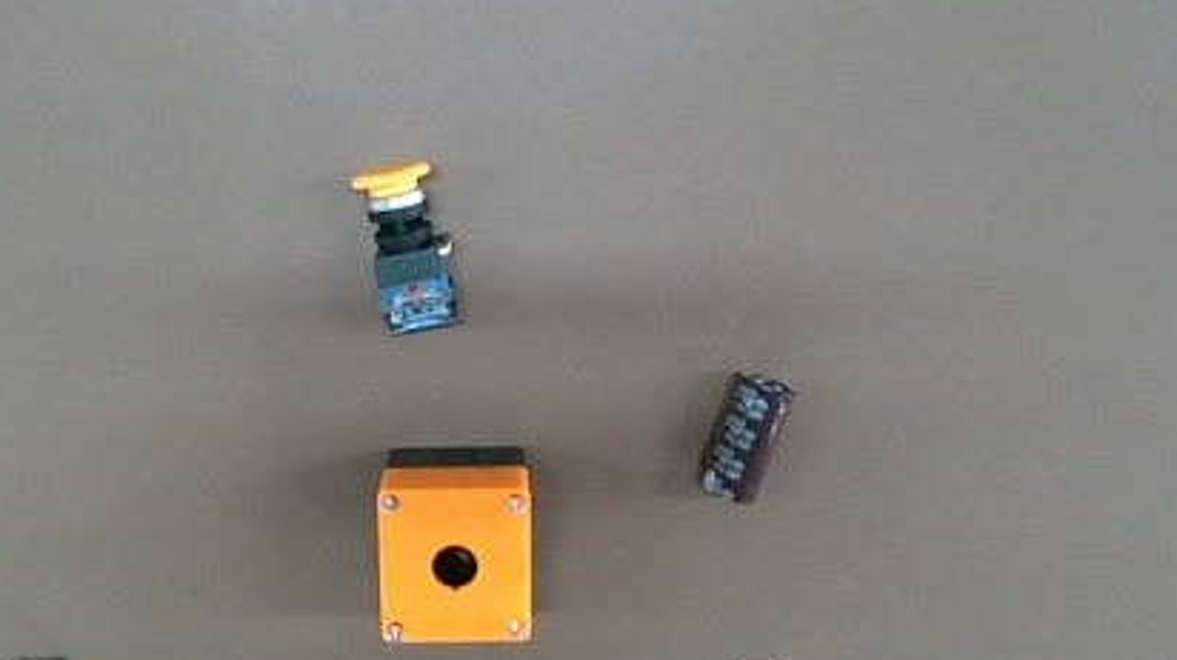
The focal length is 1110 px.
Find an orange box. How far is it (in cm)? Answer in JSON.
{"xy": [455, 510], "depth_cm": 52.0}
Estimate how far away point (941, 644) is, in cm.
59.8
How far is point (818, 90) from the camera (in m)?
0.54
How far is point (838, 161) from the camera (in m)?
0.55
